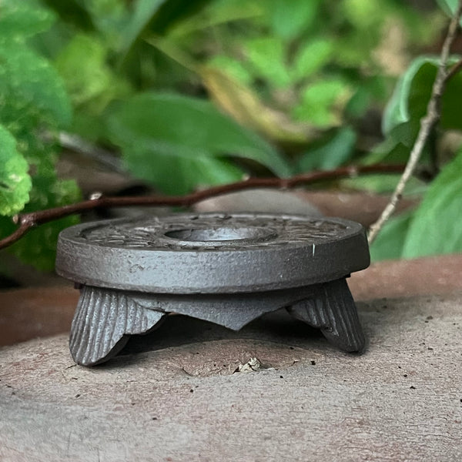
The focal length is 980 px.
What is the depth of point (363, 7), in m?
0.481
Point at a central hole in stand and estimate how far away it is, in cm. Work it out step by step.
Location: (220, 234)
Endpoints: (165, 235), (274, 232)
Size in the image = √((274 - 165)² + (235 - 232)²) = 109 px
Real size ≈ 2.4 cm
Depth = focal length × real size / size in the image = 980 × 2.4 / 109 = 21.6 cm
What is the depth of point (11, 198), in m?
0.199
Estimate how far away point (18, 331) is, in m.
0.239
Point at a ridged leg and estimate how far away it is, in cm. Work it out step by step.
Location: (106, 324)
Endpoints: (69, 346), (138, 304)
Size in the image = √((138 - 69)² + (346 - 304)²) = 81 px
Real size ≈ 1.6 cm
Depth = focal length × real size / size in the image = 980 × 1.6 / 81 = 19.4 cm
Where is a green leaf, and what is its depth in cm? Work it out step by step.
Location: (184, 139)
Endpoints: (108, 124), (287, 165)
Size in the image = √((287 - 108)² + (165 - 124)²) = 184 px
Real size ≈ 6.6 cm
Depth = focal length × real size / size in the image = 980 × 6.6 / 184 = 35.2 cm
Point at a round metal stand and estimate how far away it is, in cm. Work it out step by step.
Location: (209, 273)
Endpoints: (58, 273), (368, 264)
Size in the image = √((368 - 58)² + (273 - 264)²) = 310 px
Real size ≈ 5.9 cm
Depth = focal length × real size / size in the image = 980 × 5.9 / 310 = 18.7 cm
